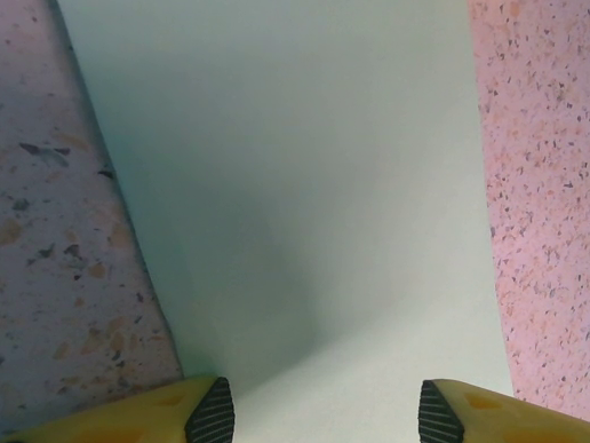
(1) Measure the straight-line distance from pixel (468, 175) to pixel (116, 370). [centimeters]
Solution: Roughly 10.0cm
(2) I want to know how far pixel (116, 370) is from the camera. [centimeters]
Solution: Roughly 8.3cm
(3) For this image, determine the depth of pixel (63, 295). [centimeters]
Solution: Roughly 7.7cm
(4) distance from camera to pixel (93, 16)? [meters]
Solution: Roughly 0.074m
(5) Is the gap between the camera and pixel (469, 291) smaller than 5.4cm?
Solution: No
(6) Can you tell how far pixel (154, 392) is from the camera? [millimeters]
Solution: Roughly 82mm
